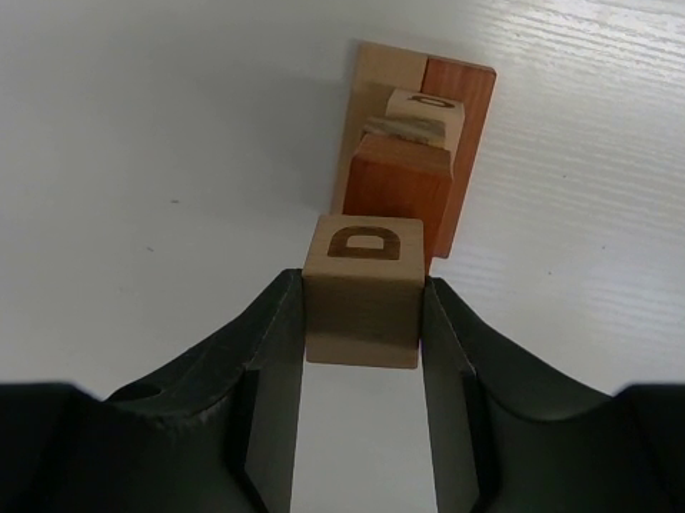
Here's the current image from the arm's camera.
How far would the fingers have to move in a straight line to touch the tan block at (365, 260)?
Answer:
Approx. 0.5in
